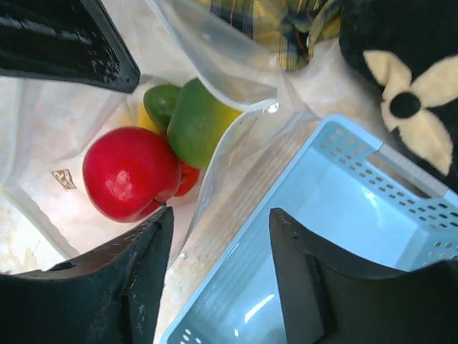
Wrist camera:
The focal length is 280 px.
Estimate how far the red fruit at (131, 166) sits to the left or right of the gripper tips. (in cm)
Should be 6.7 centimetres to the left.
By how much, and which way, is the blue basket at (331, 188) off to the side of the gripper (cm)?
My estimate is 13.7 centimetres to the right.
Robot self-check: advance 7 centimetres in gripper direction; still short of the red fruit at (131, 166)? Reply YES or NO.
NO
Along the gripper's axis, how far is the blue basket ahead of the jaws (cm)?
Still 13.9 centimetres.
